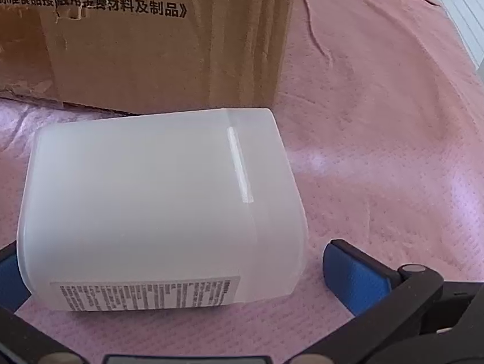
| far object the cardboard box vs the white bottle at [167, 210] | The cardboard box. |
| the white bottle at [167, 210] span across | 0.07 metres. |
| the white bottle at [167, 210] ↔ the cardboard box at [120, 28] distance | 0.08 metres. |
